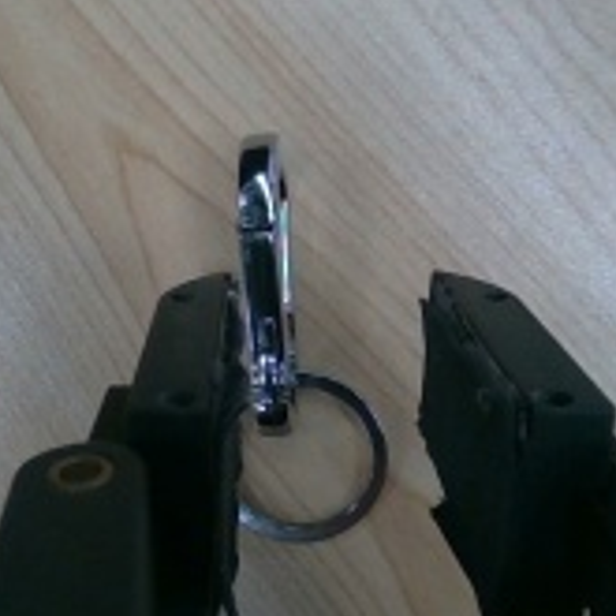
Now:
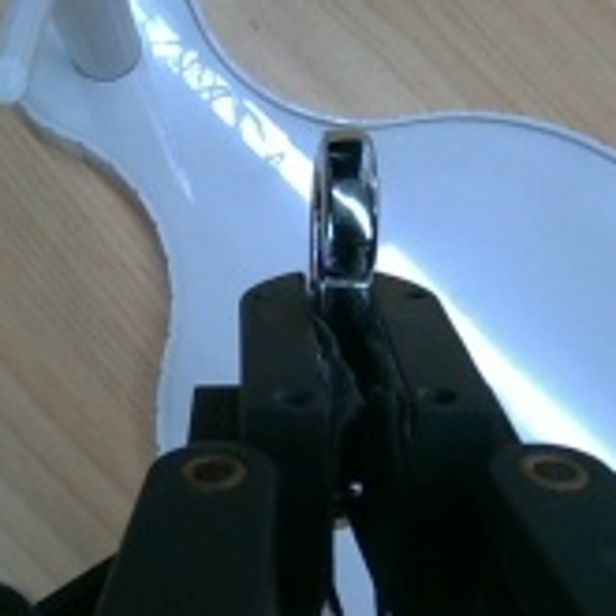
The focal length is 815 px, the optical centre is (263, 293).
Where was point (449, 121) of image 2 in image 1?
out of view
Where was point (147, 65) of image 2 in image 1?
out of view
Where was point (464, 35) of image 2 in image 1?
out of view
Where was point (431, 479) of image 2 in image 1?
on the gripper
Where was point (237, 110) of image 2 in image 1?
out of view
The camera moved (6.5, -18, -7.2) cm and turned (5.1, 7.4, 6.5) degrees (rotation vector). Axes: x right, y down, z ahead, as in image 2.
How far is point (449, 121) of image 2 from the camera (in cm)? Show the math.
In image 1: out of view, so can't triangulate
Depth by eye ≈ 23.3 cm
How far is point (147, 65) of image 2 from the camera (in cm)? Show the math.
In image 1: out of view, so can't triangulate
Depth by eye ≈ 23.1 cm
